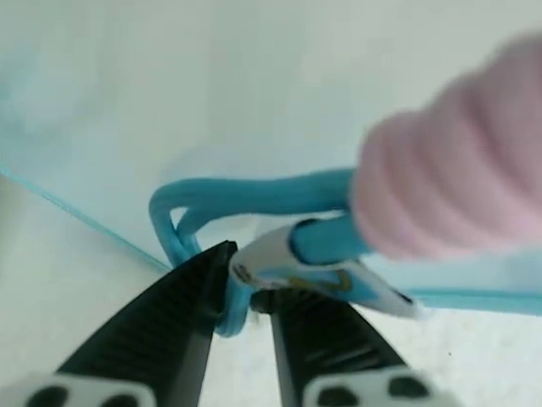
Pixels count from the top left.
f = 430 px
From the look of it, the spot at pixel (278,116) is 19.0 centimetres from the camera.
The spot at pixel (277,193) lies at roughly 7.3 centimetres from the camera.
The depth of the spot at pixel (377,292) is 7.2 centimetres.
Seen from the camera, the spot at pixel (20,331) lies at a depth of 18.0 centimetres.
The estimated distance from the spot at pixel (277,193) to the spot at pixel (377,292) is 2.3 centimetres.
The depth at the spot at pixel (448,320) is 21.4 centimetres.
The range from the camera to the spot at pixel (378,347) is 7.1 centimetres.
